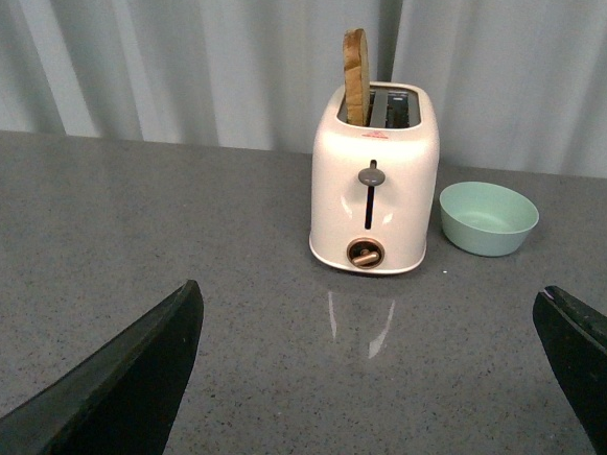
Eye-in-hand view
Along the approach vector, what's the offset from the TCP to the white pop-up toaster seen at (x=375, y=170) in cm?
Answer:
~25.9 centimeters
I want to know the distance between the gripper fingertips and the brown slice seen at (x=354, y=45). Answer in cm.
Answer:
~36.5 centimeters
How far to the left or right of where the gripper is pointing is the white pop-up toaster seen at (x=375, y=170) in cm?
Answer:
right by 3.4 centimeters
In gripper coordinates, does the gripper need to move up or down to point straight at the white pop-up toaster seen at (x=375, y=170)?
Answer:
down
